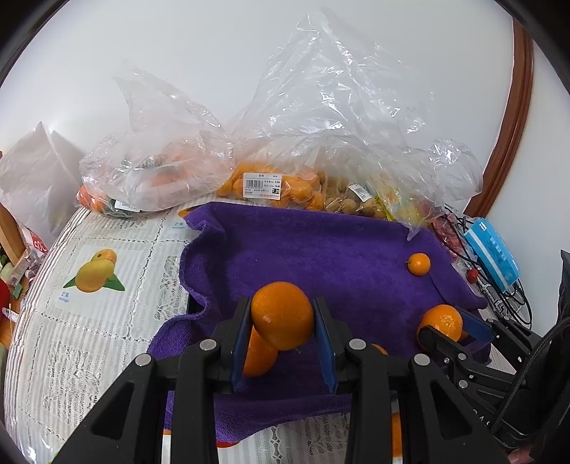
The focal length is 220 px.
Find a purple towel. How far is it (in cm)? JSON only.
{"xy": [347, 260], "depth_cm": 26.0}
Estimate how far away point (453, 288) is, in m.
0.228
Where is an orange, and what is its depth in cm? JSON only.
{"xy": [281, 311], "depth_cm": 9.9}
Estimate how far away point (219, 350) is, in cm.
7.5
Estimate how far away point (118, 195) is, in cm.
20.6
